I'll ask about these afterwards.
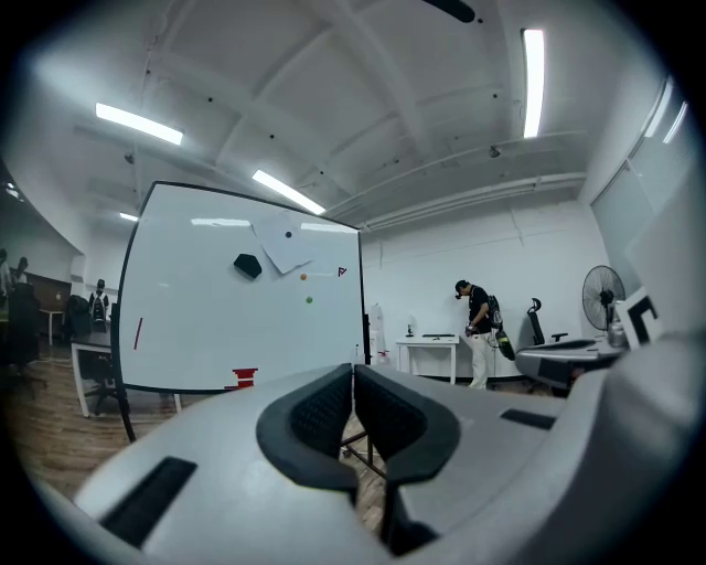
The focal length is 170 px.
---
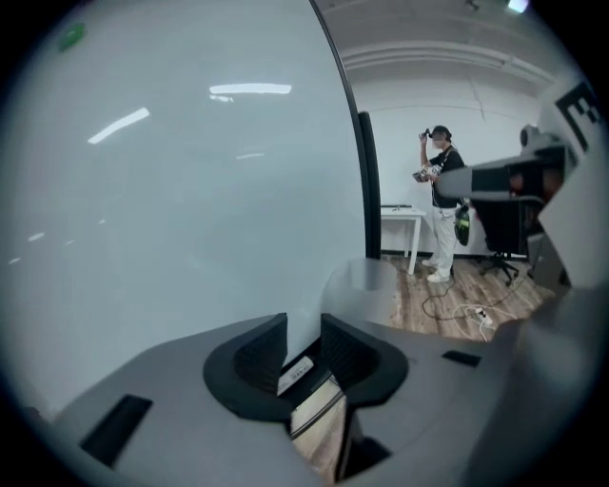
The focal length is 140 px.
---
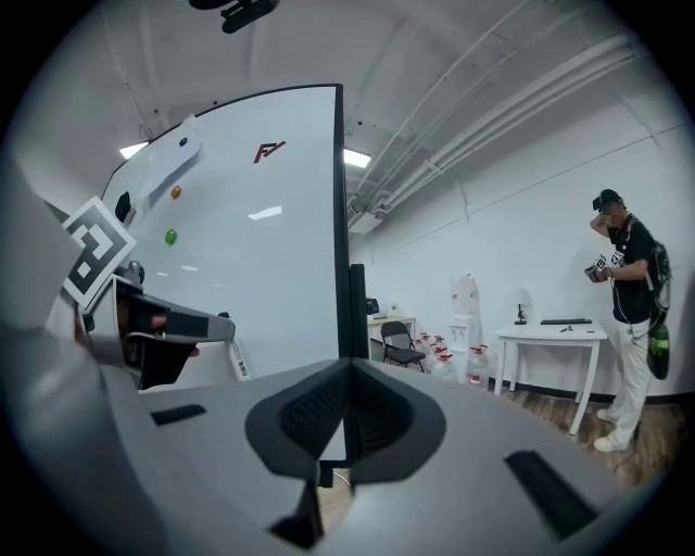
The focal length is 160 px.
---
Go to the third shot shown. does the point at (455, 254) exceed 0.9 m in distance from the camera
Yes.
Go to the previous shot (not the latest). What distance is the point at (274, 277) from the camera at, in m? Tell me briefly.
Depth: 0.13 m.
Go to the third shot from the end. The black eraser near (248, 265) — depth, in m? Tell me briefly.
Close to 0.66 m.
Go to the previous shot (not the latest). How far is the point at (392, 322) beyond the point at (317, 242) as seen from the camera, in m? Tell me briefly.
Around 0.96 m, I think.
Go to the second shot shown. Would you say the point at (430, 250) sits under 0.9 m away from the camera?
No.
